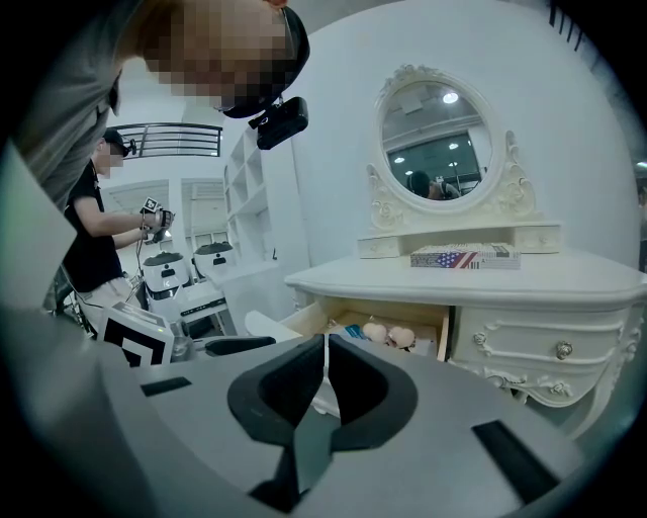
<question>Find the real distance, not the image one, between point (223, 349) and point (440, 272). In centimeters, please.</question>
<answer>~40.4 centimetres</answer>
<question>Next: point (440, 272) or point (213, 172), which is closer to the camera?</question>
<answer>That would be point (440, 272).</answer>
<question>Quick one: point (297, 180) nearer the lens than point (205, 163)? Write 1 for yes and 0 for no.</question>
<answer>1</answer>
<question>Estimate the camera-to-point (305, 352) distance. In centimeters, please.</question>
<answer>Approximately 8.2 centimetres.</answer>
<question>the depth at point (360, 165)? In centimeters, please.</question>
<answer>Around 67.6 centimetres.</answer>
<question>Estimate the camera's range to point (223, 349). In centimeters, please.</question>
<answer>Roughly 15.7 centimetres from the viewpoint.</answer>
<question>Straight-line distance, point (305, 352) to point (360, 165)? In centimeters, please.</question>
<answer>It comes to 80.6 centimetres.</answer>
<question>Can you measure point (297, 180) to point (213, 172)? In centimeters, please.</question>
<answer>About 239.5 centimetres apart.</answer>
